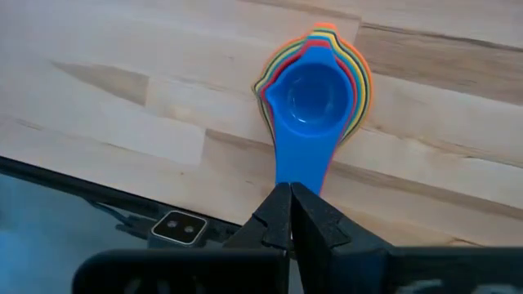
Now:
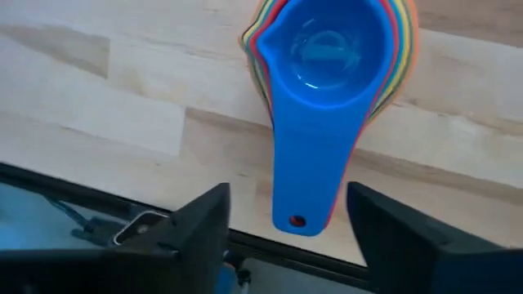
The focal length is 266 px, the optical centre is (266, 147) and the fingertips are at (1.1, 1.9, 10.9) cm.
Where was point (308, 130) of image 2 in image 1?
[299, 151]
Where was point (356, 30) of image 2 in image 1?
[331, 86]
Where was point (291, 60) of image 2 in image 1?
[288, 105]
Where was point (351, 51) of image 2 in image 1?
[327, 100]
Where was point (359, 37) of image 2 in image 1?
[332, 92]
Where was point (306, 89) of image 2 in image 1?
[299, 124]
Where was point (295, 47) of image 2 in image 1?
[290, 97]
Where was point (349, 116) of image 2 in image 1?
[325, 142]
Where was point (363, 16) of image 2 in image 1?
[333, 79]
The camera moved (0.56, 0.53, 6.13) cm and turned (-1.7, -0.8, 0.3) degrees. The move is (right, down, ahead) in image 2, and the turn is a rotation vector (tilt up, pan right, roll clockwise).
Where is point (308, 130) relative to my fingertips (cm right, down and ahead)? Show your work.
In image 1: (299, 151)
Lens distortion: small
Corrected for the turn = (299, 151) rotated by (1.7, 0.8, -0.3) degrees = (303, 143)
Shift in y = 143 - 130 = 13 px
Pixels from centre = 143 - 147 = -4 px
Depth = (focal length * move down - pixels from centre * move ahead) / shift = (266 * 0.53 - (-4) * 6.13) / 13 = (140.98 - (-24.52)) / 13 = 165.5 / 13 = 12.7 cm
Right of the camera = (x - centre x) * depth / focal length = (308 - 266) * 12.7 / 266 = 2.0 cm
Down from the camera = (y - centre y) * depth / focal length = (130 - 147) * 12.7 / 266 = -0.8 cm
Offset = (right, down, depth) - fingertips = (2.0, -0.8, 12.7) - (1.1, 1.9, 10.9) = (0.9, -2.7, 1.8) cm
Between the fingers? no
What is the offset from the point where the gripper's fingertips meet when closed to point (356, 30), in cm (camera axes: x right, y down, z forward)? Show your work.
In image 1: (331, 86)
Lens distortion: small
Corrected for the turn = (331, 86) rotated by (1.7, 0.8, -0.3) degrees = (335, 77)
Shift in y = 77 - 30 = 47 px
Pixels from centre = 77 - 147 = -70 px
Depth = (focal length * move down - pixels from centre * move ahead) / shift = (266 * 0.53 - (-70) * 6.13) / 47 = (140.98 - (-429.1)) / 47 = 570.08 / 47 = 12.1 cm
Right of the camera = (x - centre x) * depth / focal length = (356 - 266) * 12.1 / 266 = 4.1 cm
Down from the camera = (y - centre y) * depth / focal length = (30 - 147) * 12.1 / 266 = -5.3 cm
Offset = (right, down, depth) - fingertips = (4.1, -5.3, 12.1) - (1.1, 1.9, 10.9) = (3.0, -7.2, 1.2) cm
Between the fingers? no
